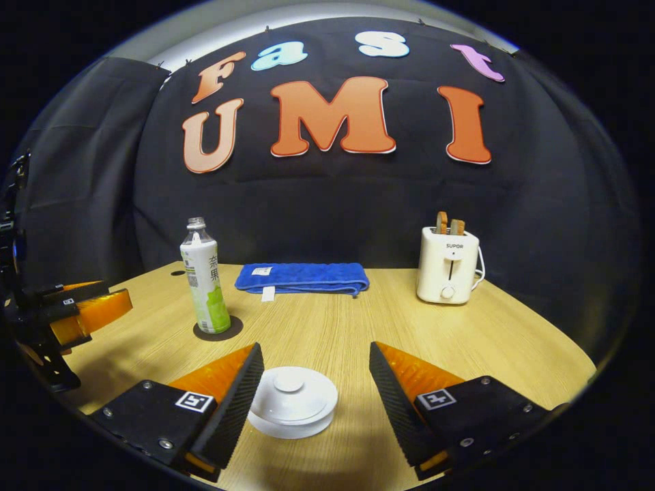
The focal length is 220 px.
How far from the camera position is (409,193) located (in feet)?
1.991

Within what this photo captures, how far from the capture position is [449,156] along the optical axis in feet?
1.781

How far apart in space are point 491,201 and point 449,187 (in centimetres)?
16.3

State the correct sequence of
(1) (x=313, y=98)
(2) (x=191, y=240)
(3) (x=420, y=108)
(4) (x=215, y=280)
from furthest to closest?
(1) (x=313, y=98) > (3) (x=420, y=108) > (4) (x=215, y=280) > (2) (x=191, y=240)

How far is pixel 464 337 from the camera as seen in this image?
0.287 metres

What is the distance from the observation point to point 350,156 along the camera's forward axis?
2.002 ft

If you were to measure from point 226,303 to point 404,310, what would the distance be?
0.385 metres

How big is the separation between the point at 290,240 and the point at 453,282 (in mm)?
506

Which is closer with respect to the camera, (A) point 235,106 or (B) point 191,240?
(B) point 191,240

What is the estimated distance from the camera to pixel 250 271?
1.986 ft

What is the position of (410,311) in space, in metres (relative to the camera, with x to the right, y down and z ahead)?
(0.171, 0.152, 0.407)

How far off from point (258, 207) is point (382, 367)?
68.3cm

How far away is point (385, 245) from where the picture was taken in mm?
666

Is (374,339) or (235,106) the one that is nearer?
(374,339)

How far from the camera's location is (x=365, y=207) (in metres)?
0.645

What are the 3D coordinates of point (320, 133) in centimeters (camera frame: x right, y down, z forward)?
(-1.6, -39.8, 60.4)

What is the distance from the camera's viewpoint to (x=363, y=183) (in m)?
0.626

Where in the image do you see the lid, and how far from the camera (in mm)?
(289, 395), 131 mm
